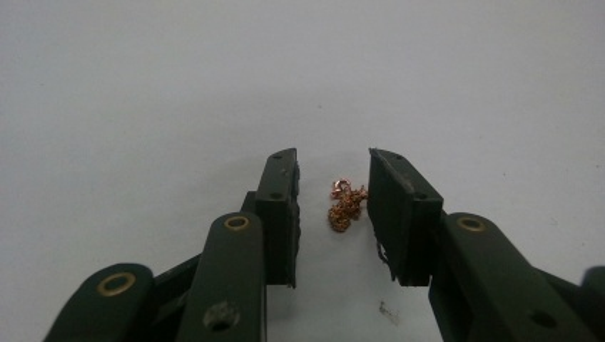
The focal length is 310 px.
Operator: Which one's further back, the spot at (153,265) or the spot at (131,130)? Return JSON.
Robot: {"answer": "spot at (131,130)"}
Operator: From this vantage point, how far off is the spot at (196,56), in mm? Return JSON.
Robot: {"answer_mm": 148}
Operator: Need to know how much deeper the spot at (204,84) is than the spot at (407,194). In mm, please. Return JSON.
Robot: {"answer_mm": 66}
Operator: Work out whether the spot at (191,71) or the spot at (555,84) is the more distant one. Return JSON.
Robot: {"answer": "spot at (555,84)"}
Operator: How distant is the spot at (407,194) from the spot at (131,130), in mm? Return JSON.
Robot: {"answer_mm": 107}
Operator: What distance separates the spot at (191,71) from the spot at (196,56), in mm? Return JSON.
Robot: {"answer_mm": 11}
